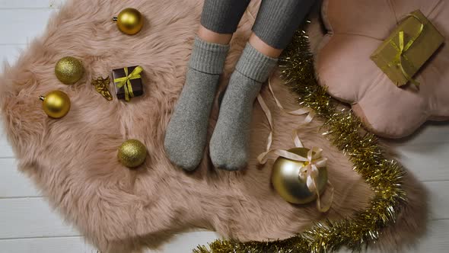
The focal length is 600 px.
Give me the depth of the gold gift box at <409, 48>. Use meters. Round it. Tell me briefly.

The gold gift box at <409, 48> sits 1.3m from the camera.

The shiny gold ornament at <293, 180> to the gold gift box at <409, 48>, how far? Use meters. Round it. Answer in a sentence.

The distance from the shiny gold ornament at <293, 180> to the gold gift box at <409, 48> is 0.4m.

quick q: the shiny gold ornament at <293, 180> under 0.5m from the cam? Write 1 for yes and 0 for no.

0

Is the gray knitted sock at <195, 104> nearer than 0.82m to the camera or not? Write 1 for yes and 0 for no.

0

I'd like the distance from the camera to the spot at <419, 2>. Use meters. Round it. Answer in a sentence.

From the viewpoint of this photo, the spot at <419, 2> is 1.3m away.

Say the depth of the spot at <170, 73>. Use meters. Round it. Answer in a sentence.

Looking through the camera, the spot at <170, 73> is about 1.3m away.

